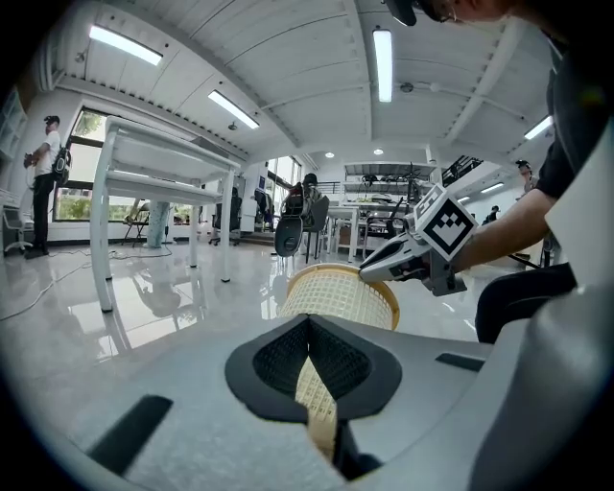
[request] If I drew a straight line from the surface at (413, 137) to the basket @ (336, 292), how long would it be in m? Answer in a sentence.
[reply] I get 4.32 m.
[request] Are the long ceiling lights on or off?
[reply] The long ceiling lights are on.
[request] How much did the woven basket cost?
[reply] Can't tell from the photo.
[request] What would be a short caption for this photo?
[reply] Grippers at work in a bright room
